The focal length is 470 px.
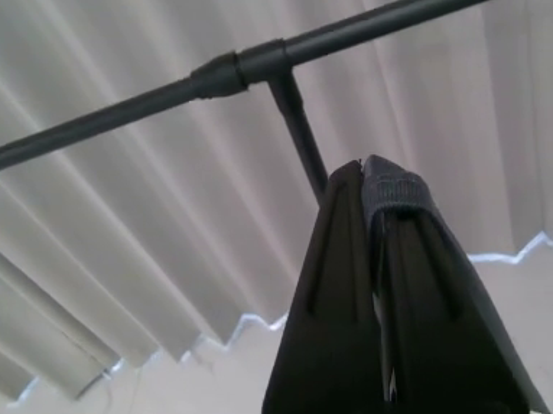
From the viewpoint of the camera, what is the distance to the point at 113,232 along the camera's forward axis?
1.347 m

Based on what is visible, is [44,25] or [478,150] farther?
[478,150]

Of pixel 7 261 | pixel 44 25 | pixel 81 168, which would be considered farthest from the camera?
pixel 7 261

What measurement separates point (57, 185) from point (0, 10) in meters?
0.432

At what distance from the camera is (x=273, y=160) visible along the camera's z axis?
124.2 centimetres

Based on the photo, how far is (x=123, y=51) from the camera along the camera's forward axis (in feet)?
3.318

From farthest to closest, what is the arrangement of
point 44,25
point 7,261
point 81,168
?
point 7,261 > point 81,168 > point 44,25

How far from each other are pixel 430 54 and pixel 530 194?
56.4 centimetres

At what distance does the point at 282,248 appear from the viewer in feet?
4.599

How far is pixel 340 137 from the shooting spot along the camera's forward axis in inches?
45.84

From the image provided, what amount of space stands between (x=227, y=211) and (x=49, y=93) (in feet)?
1.691

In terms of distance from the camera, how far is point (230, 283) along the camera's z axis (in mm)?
1528

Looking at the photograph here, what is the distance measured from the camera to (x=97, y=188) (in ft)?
4.011

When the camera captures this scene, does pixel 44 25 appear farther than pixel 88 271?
No

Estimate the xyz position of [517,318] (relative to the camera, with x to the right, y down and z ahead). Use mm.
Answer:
(696, 323, 1292)

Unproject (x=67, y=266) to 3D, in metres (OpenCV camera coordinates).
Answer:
(-0.592, 0.169, 1.407)

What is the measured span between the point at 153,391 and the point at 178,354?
0.137 m

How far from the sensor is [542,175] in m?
1.243

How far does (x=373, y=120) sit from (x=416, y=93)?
0.123 meters

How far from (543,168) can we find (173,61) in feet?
3.296

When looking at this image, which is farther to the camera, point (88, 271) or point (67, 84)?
point (88, 271)

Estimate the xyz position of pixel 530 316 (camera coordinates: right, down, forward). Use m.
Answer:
(0.730, 0.317, 1.280)

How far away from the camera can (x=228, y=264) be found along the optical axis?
145.1 centimetres
